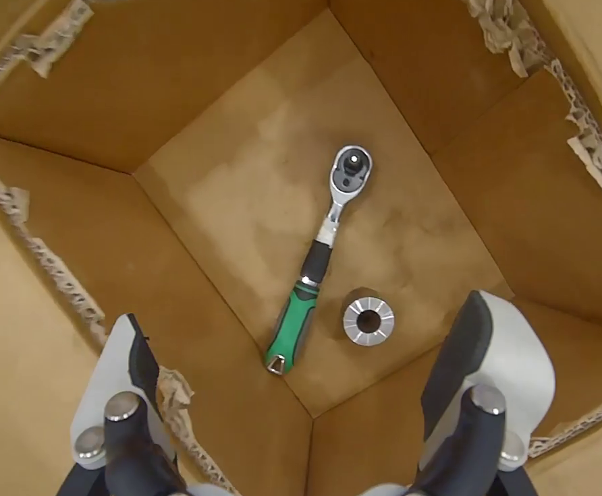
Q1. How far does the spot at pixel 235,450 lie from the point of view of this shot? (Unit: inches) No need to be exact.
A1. 7 inches.

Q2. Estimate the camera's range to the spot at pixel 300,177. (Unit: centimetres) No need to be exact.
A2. 28 centimetres.

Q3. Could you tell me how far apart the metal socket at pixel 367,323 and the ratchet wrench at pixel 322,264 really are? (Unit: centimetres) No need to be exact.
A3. 6 centimetres.

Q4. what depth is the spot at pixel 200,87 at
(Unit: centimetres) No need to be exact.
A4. 26 centimetres.

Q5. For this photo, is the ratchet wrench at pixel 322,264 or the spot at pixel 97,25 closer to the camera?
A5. The spot at pixel 97,25.

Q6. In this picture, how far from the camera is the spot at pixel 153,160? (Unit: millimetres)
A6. 295 millimetres.

